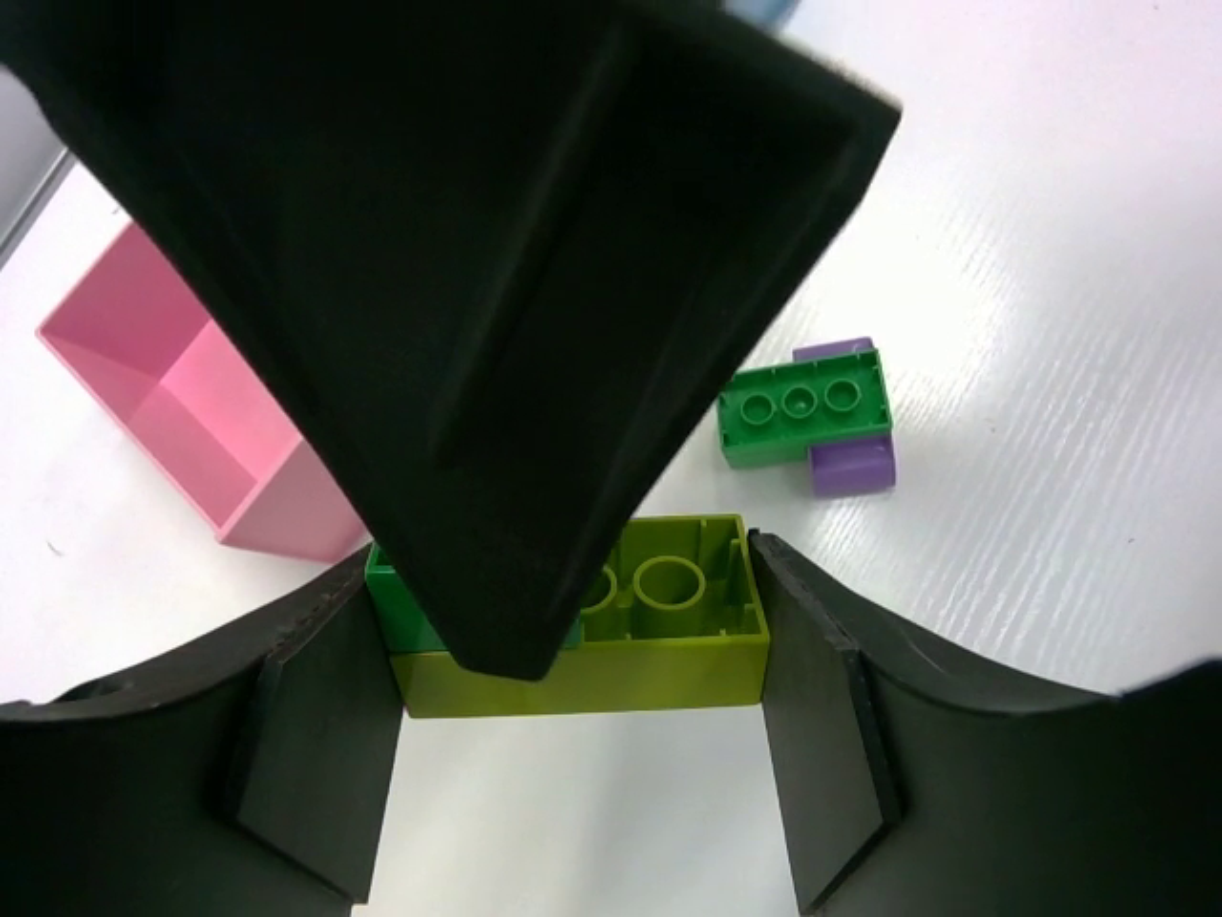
how long is the green lego seen at [787, 409]
0.064 m
Taking depth into account, what's the distance between the purple brick seen at [860, 467] and the green lego seen at [787, 409]?
0.035 m
Determine the physical width of the green lego seen at [787, 409].
0.033 m
How far does the camera sit from the green lego seen at [787, 409]?
0.285 m
